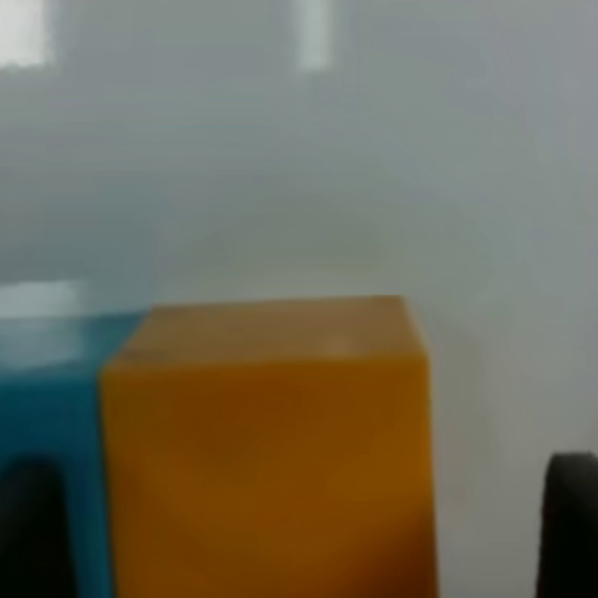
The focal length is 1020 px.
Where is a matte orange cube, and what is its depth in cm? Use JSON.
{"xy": [268, 429], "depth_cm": 12.4}
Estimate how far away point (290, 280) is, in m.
0.164
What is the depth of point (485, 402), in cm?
16.7
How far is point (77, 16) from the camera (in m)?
0.158
